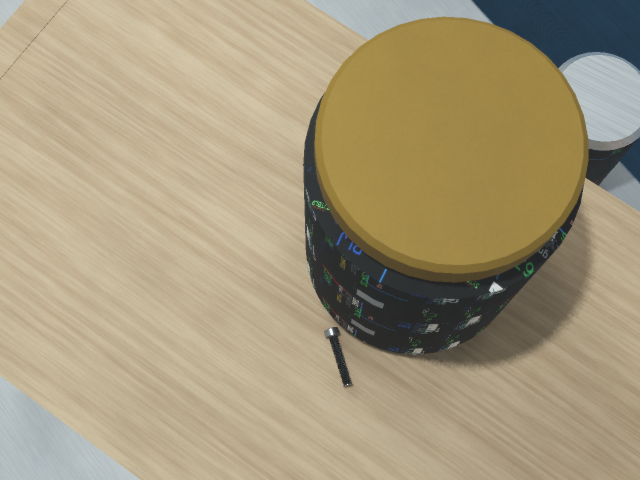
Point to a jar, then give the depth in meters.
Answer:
(438, 181), 0.293 meters

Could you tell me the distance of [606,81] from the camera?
62.3 centimetres

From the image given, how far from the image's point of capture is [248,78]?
44.4 cm

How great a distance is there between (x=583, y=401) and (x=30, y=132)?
0.855ft

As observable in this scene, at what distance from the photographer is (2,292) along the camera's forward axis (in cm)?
41.8

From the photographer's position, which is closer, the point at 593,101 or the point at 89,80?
the point at 89,80

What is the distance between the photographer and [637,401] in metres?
0.407

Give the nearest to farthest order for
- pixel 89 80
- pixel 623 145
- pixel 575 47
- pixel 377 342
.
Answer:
pixel 377 342, pixel 89 80, pixel 623 145, pixel 575 47

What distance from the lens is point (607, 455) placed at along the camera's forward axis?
401 mm

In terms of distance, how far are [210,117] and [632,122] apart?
29.8 cm

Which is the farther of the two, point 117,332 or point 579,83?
point 579,83

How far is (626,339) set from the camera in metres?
0.414

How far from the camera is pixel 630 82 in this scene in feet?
2.044

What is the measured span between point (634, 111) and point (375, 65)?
36.2cm

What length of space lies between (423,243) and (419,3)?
520 millimetres

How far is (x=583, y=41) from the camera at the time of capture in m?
1.348

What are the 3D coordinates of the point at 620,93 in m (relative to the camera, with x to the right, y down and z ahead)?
(0.186, -0.091, 0.621)

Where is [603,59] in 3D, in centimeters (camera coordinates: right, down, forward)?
(17.7, -11.3, 62.7)
